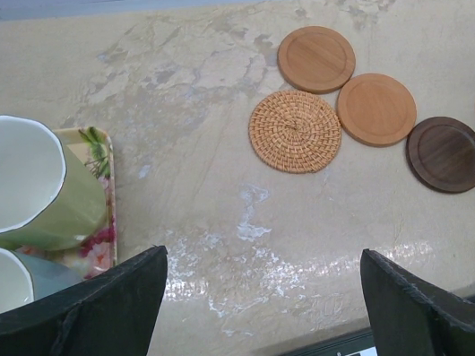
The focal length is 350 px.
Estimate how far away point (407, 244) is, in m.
0.352
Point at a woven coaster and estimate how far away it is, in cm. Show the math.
Pixel: (293, 126)
Opposite edges: (249, 131), (341, 131)
Apparent span = 341 - 249 = 92 px
True span ≈ 9.8 cm
Depth = focal length × true span / apparent span = 350 × 9.8 / 92 = 37.3 cm
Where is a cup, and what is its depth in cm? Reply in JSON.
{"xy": [47, 198], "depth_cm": 23.7}
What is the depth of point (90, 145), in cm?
35.5
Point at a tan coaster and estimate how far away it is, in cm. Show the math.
Pixel: (317, 61)
Opposite edges: (279, 53), (354, 66)
Apparent span = √((354 - 279)² + (66 - 53)²) = 76 px
True span ≈ 8.8 cm
Depth = focal length × true span / apparent span = 350 × 8.8 / 76 = 40.5 cm
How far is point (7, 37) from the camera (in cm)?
39.0
